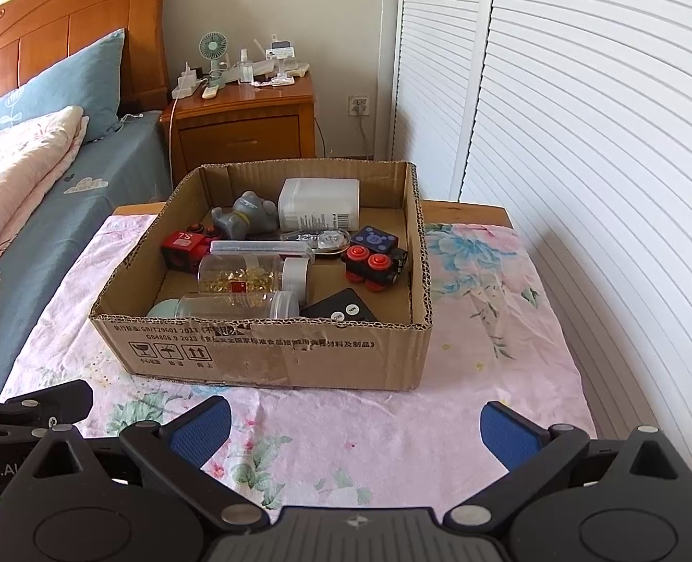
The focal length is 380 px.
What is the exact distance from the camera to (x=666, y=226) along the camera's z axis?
11.84 inches

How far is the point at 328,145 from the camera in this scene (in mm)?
1603

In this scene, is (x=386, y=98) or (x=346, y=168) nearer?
(x=346, y=168)

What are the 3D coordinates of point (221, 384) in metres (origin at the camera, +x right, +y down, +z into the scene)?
(-0.101, 0.082, 0.294)

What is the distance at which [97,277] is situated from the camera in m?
0.400

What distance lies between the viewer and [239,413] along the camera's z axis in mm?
278

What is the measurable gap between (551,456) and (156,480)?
0.083m

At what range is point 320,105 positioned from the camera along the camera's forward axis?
4.832 ft

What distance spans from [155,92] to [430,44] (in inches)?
35.39

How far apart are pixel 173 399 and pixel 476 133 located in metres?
0.723

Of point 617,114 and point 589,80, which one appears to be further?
point 589,80

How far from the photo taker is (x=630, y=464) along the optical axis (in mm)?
58

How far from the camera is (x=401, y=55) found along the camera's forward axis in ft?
4.142

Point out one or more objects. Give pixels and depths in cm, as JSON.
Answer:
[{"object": "cardboard box", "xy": [277, 356], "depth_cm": 26.4}, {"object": "floral cloth", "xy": [371, 450], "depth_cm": 25.8}, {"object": "red toy", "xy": [185, 252], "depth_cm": 34.9}]

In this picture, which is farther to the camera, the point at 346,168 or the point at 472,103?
the point at 472,103

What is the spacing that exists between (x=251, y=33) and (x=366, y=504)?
1.510 metres

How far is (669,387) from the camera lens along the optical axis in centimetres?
29.9

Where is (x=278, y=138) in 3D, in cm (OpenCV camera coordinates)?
(-21.1, -44.6, 115.0)
